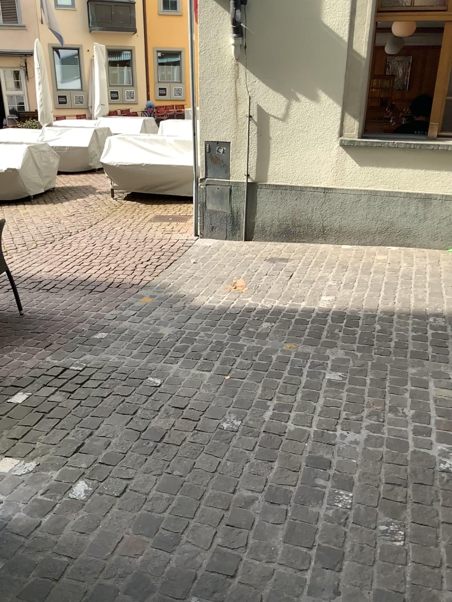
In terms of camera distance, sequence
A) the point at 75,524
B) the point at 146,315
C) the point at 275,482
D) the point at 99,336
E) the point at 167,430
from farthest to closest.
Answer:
the point at 146,315
the point at 99,336
the point at 167,430
the point at 275,482
the point at 75,524

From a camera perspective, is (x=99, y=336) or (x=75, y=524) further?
(x=99, y=336)

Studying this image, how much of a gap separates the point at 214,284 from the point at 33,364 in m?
1.81

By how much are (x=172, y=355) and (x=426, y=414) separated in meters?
1.61

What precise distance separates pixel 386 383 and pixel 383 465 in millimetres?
760

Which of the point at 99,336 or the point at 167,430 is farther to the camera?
the point at 99,336

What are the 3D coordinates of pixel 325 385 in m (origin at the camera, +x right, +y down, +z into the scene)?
(0.59, 0.54, 2.94)

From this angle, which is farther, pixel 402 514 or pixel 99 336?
pixel 99 336

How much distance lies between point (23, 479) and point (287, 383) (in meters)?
1.51

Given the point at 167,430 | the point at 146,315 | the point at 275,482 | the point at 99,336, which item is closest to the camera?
the point at 275,482

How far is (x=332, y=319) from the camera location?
3.81 meters

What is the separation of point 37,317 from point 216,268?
69.4 inches

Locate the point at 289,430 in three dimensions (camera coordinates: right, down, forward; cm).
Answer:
(33, 69, 253)

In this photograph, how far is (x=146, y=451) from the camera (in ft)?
7.78

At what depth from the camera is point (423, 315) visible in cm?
386

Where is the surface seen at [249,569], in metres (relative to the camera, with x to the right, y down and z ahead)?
(0.09, 0.96, 1.75)

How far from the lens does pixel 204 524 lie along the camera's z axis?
194 cm

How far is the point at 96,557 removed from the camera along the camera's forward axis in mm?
1778

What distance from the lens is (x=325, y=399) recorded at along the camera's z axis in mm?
2795

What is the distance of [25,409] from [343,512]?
5.82 feet

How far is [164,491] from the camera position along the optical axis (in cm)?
211

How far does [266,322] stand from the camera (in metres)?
3.81

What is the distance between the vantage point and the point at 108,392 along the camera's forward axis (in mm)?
2916
